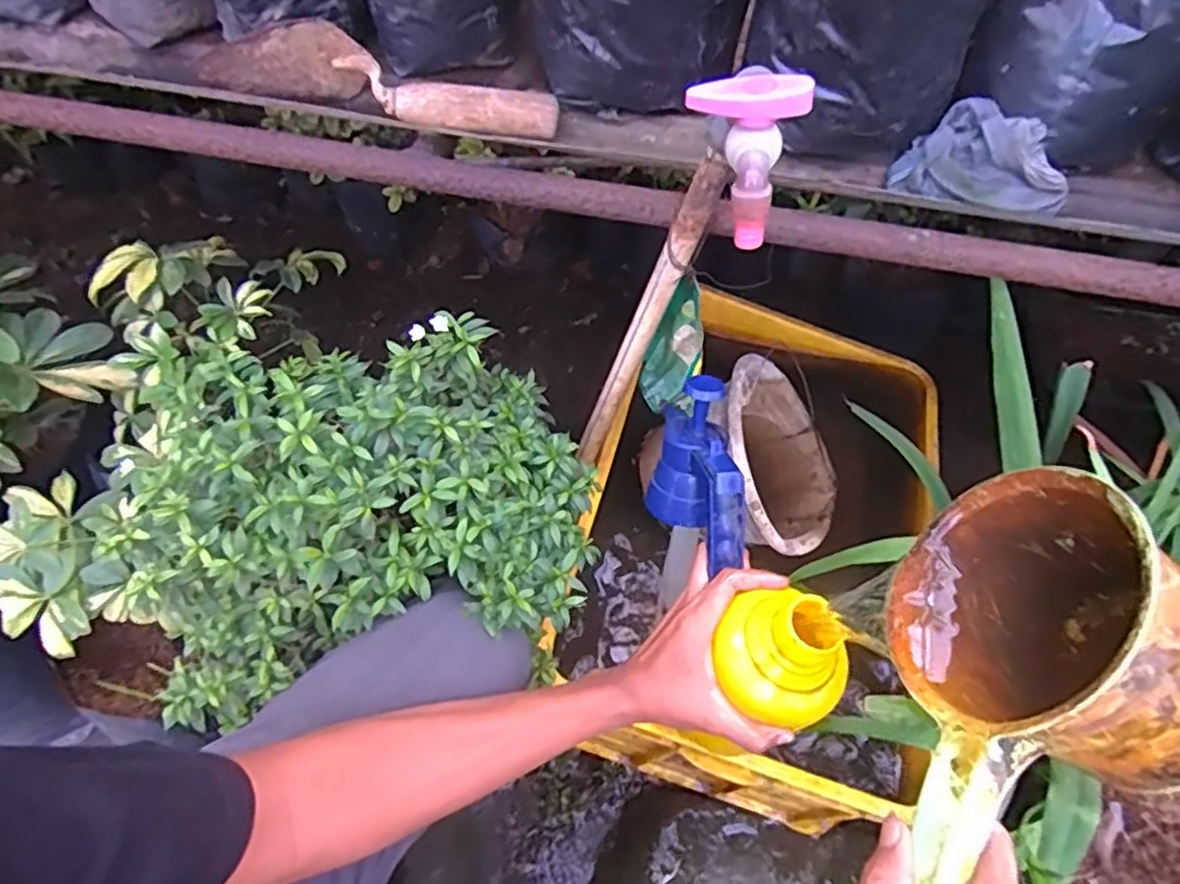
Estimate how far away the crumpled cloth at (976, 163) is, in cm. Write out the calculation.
Opposite edges: (888, 167), (1067, 197)
True size ≈ 12.9 cm
Apparent size = √((1067 − 888)² + (197 − 167)²) = 181 px
Focal length ≈ 690 px
Distance = focal length × true size ÷ apparent size = 690 × 12.9 ÷ 181 = 49.2 cm
